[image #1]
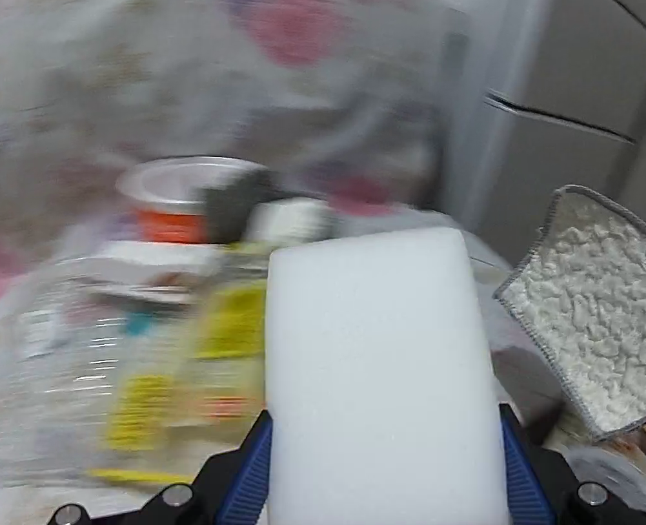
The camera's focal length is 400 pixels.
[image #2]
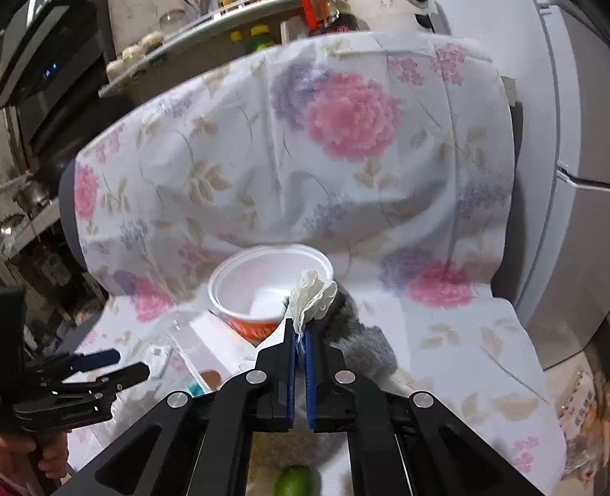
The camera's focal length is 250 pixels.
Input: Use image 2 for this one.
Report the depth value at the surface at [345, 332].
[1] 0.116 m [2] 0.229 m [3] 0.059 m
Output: 2
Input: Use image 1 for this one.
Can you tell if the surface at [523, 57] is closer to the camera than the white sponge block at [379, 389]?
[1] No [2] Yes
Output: 1
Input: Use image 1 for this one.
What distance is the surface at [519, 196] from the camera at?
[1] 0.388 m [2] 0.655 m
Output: 2
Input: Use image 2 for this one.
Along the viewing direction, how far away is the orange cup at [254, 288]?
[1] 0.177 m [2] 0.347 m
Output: 2
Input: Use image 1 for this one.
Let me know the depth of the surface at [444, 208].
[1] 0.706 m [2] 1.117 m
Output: 1
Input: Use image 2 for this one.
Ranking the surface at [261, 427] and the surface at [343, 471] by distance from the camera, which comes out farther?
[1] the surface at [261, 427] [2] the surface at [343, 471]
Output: 2
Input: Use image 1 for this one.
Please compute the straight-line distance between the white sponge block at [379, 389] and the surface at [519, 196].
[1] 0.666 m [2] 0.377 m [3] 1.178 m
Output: 1
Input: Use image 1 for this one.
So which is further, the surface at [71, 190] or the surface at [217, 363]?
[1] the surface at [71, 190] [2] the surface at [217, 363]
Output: 1
